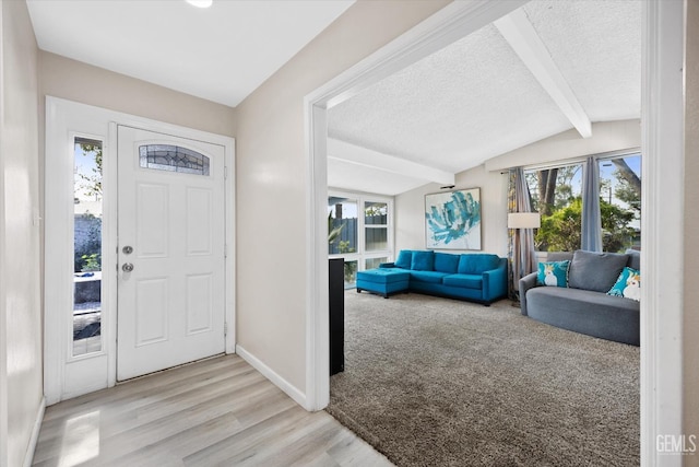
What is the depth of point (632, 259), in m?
3.507
